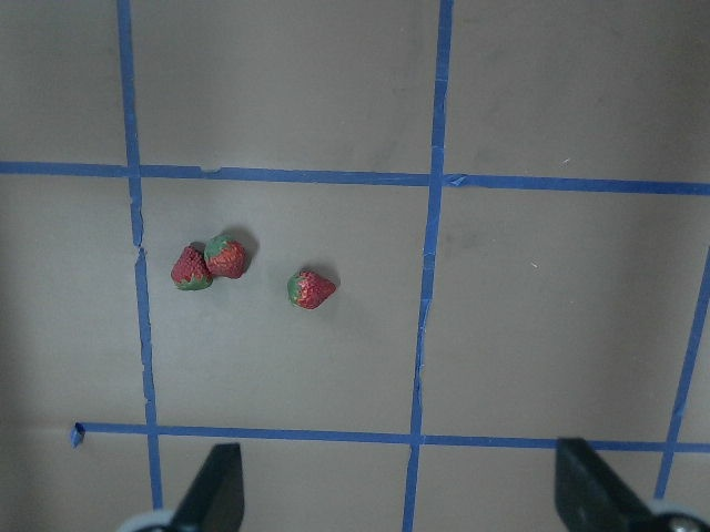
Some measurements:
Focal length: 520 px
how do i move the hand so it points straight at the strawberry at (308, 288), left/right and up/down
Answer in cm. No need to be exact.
Left 5 cm / up 2 cm.
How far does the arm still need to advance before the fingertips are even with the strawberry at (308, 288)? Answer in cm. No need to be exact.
Approx. 25 cm.
